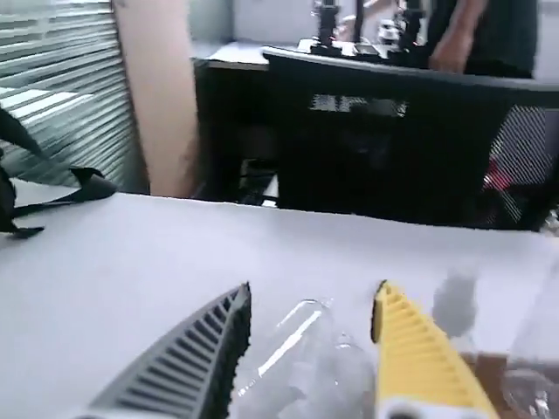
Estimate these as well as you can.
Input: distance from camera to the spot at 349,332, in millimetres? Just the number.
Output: 312
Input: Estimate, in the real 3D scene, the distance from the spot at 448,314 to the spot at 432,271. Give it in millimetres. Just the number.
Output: 50
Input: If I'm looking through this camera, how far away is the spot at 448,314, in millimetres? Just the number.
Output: 342
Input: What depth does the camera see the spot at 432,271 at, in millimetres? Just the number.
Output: 382
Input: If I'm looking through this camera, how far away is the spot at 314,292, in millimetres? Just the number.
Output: 340
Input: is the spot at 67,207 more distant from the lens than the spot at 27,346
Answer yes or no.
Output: yes
